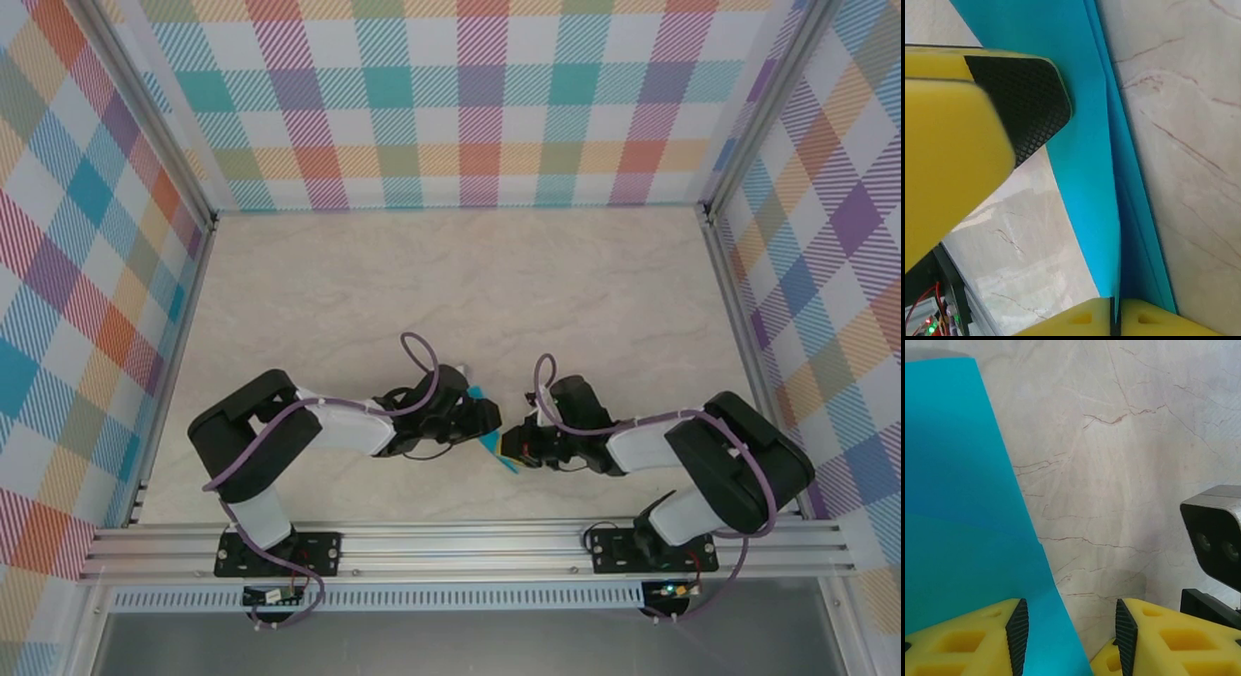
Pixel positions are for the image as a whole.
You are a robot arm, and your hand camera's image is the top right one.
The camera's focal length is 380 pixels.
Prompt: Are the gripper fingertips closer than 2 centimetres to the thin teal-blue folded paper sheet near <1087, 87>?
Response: No.

